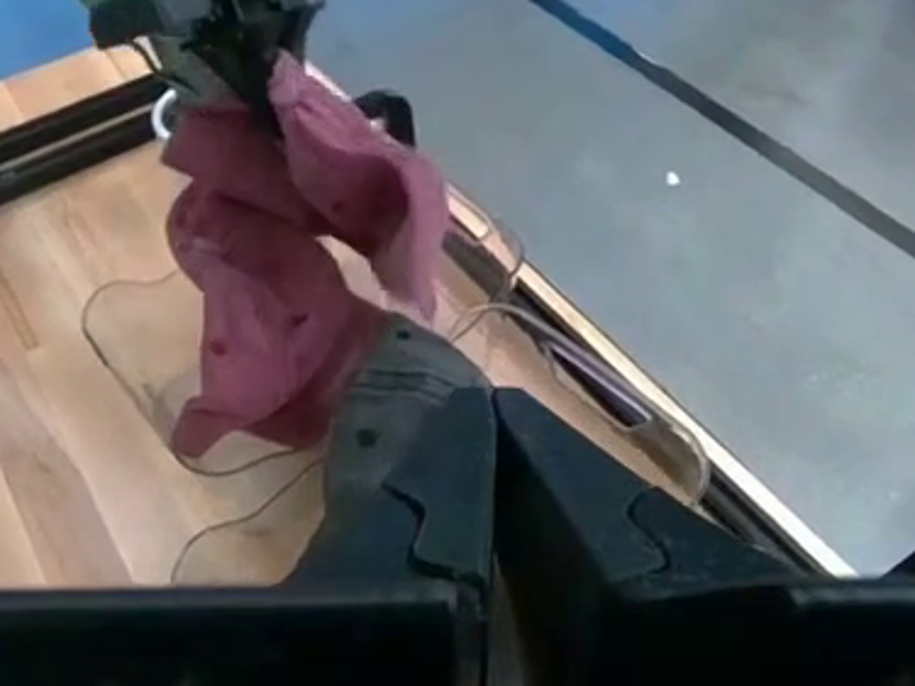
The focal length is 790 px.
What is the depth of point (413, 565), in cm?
6.0
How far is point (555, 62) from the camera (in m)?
2.28
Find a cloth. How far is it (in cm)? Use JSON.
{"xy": [330, 181], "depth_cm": 43.0}
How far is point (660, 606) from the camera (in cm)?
5.2
